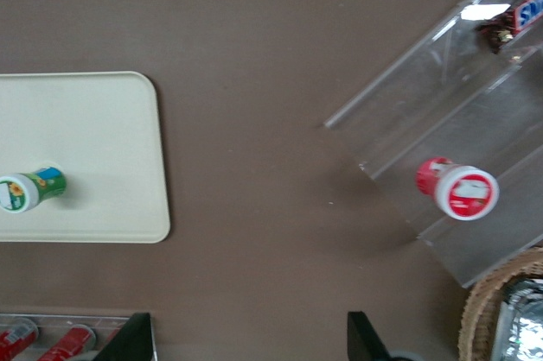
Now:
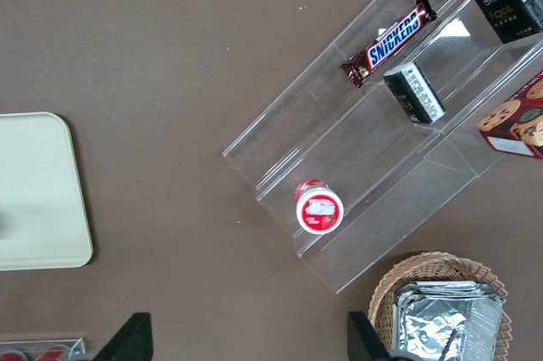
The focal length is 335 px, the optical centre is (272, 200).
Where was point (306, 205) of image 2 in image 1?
[455, 185]
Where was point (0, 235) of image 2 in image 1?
[73, 204]
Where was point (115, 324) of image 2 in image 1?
[186, 305]
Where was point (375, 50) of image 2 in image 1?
[528, 8]
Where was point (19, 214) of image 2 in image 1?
[94, 183]
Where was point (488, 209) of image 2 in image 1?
out of view
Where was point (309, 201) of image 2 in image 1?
[460, 181]
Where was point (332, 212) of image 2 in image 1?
[484, 196]
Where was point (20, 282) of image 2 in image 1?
[90, 256]
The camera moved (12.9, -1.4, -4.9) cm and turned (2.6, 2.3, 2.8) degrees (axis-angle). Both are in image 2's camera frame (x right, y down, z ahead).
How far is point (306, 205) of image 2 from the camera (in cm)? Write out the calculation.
Match in image 1: (455, 185)
Lens distortion: small
Without the rotation = (455, 185) rotated by (-2.6, -2.3, -2.8) degrees = (437, 192)
Disparity in x = 437 - 306 = 131 px
Pixels from centre = 437 - 272 = 165 px
Depth = (focal length * move right - pixels from centre * move ahead) / disparity = (335 * 12.9 - 165 * (-4.9)) / 131 = (4321.5 - (-808.5)) / 131 = 5130 / 131 = 39.2 cm
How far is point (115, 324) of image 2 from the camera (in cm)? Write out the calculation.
Match in image 1: (186, 305)
Lens distortion: small
Without the rotation = (186, 305) rotated by (-2.6, -2.3, -2.8) degrees = (176, 328)
Disparity in x = 176 - 115 = 61 px
Pixels from centre = 176 - 272 = -96 px
Depth = (focal length * move right - pixels from centre * move ahead) / disparity = (335 * 12.9 - (-96) * (-4.9)) / 61 = (4321.5 - 470.4) / 61 = 3851.1 / 61 = 63.1 cm
